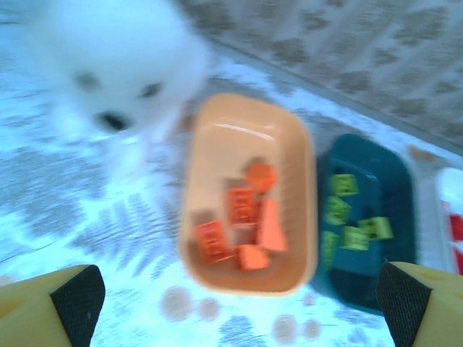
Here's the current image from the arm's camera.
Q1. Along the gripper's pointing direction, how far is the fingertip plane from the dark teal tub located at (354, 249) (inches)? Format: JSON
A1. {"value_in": 10.8}

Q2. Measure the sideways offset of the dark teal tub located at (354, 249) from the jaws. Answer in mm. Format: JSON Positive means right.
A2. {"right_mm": 186}

